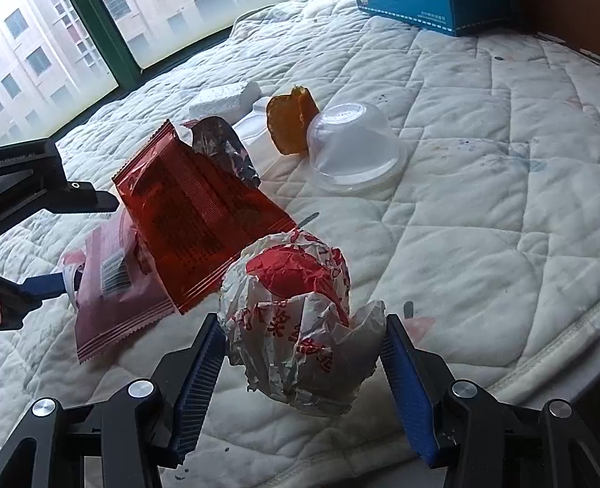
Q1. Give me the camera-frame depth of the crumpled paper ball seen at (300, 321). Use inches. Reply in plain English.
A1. The range from the camera to the crumpled paper ball seen at (300, 321) is 3.9 inches.

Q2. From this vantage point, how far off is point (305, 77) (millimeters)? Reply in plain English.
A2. Measured from the camera, point (305, 77) is 342 millimeters away.

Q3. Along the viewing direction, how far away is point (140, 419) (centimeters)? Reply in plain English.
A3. The estimated depth of point (140, 419) from the camera is 6.5 centimeters.

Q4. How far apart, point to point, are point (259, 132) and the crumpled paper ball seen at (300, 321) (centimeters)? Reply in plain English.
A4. As the crow flies, point (259, 132) to the crumpled paper ball seen at (300, 321) is 23.0 centimeters.

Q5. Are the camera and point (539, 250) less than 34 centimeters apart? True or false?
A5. True.

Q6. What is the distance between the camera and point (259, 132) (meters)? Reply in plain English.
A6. The estimated depth of point (259, 132) from the camera is 0.292 meters.

